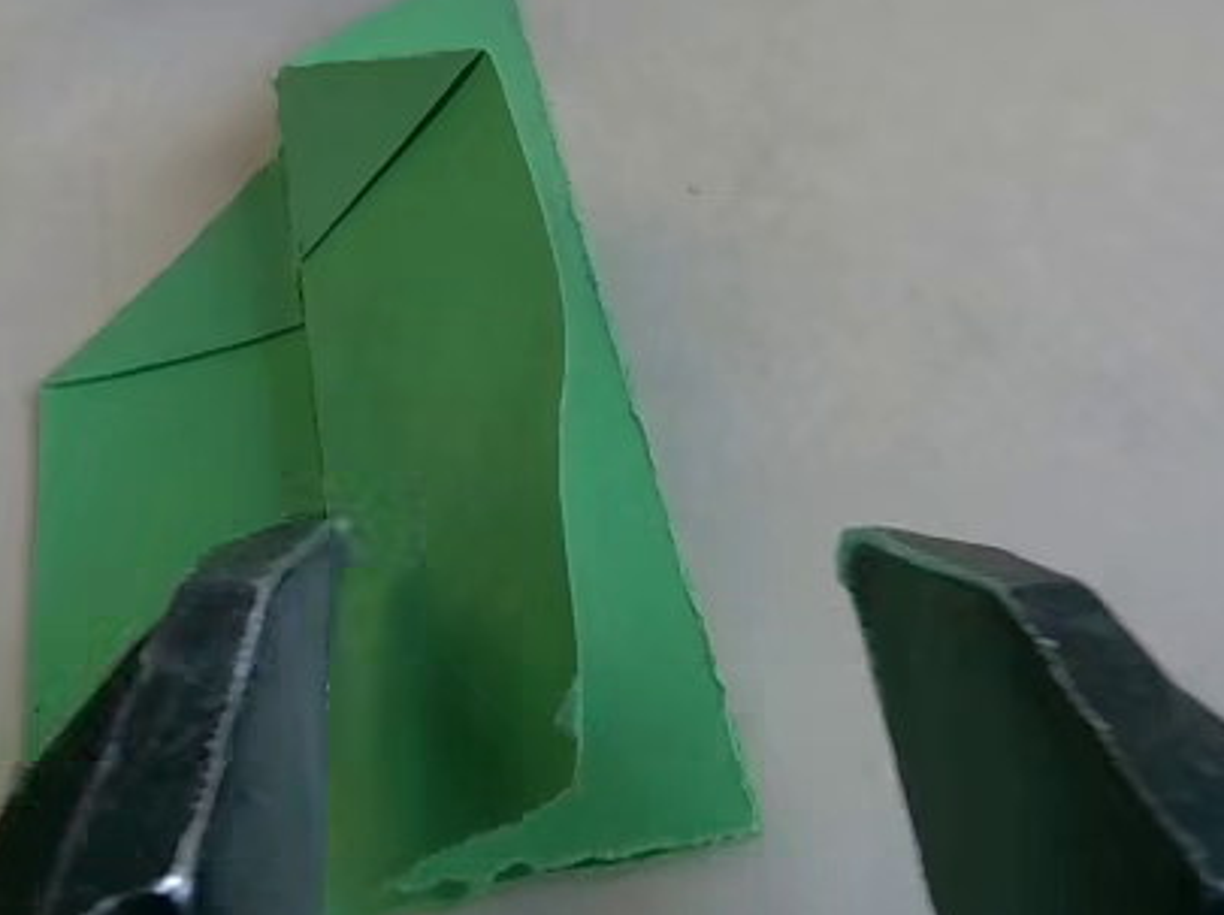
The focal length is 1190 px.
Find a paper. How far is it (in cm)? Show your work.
Pixel: (379, 348)
Edge pixels: (36, 566), (626, 390)
Span in the image = √((626 - 36)² + (566 - 390)²) = 616 px
Actual span ≈ 7.4 cm
Distance = focal length · actual span / span in the image = 1190 · 7.4 / 616 = 14.3 cm
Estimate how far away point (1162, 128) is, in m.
0.152
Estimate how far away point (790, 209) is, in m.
0.153
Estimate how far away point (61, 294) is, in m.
0.168
